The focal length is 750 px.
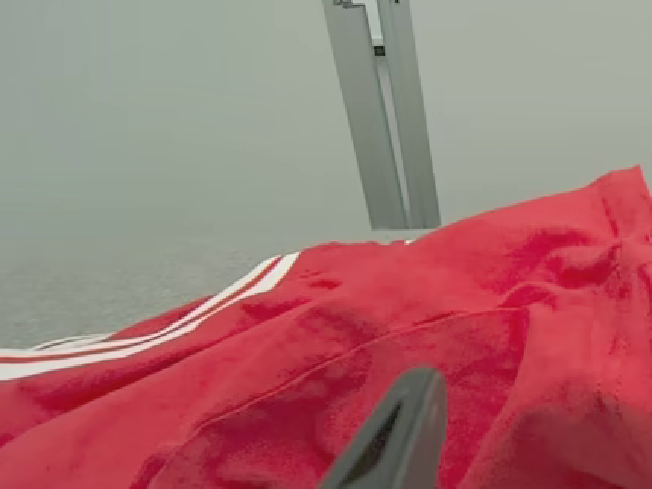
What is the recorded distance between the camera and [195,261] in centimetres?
49.6

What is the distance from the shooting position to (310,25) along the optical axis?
0.777 m

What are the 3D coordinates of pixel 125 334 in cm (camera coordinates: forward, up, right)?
(37.7, -4.2, -8.7)

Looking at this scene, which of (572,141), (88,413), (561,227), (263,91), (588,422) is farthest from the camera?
(263,91)

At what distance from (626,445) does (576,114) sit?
0.595 m

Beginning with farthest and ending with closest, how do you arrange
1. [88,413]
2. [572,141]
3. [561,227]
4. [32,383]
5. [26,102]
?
[26,102]
[572,141]
[32,383]
[88,413]
[561,227]

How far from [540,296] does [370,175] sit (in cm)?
60.1

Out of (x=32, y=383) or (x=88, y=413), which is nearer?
(x=88, y=413)

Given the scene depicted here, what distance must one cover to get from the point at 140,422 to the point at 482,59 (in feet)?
1.824

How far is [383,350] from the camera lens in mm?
245

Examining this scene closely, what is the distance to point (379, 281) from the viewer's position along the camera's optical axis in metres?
0.257

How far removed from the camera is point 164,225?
3.016ft

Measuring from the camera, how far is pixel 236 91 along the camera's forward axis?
2.719 feet

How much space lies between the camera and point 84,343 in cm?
38.1

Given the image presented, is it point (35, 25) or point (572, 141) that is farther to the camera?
point (35, 25)

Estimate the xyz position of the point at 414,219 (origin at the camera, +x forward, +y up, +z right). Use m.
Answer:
(0.828, 0.028, 0.094)

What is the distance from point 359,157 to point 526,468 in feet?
2.074

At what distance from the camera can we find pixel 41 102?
0.900 metres

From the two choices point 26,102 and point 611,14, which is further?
point 26,102

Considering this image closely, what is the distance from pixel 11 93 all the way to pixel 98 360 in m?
0.642

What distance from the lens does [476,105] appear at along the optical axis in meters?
0.756

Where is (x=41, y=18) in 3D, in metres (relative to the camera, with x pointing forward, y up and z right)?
(0.860, 0.215, -0.262)

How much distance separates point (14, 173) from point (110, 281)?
0.508 m
